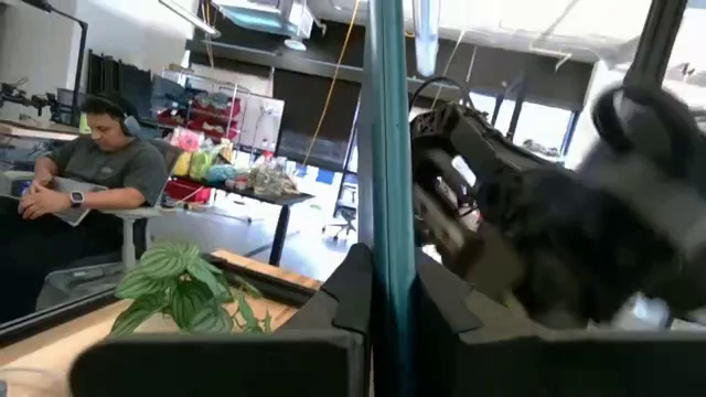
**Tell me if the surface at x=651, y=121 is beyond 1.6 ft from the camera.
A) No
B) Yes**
A)

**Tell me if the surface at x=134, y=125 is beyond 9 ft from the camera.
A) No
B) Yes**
A)

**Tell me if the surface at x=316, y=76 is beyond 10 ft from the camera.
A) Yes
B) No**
A)

